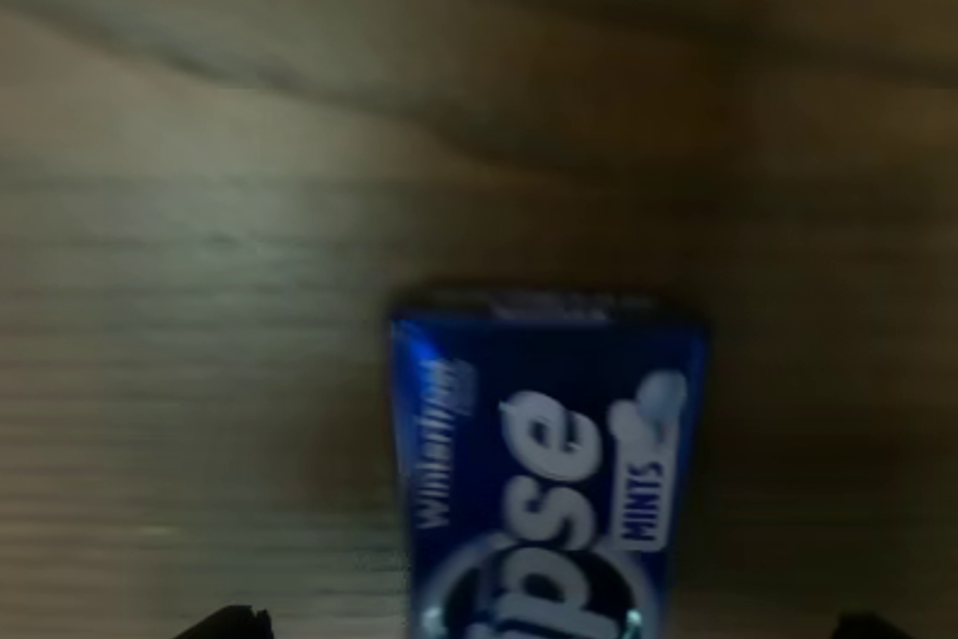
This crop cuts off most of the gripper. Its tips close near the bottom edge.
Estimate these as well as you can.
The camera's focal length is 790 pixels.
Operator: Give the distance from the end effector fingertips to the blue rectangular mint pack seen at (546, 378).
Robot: Roughly 0.031 metres
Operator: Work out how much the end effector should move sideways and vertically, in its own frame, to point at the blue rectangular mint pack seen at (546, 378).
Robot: Left by 0.002 metres and up by 0.029 metres
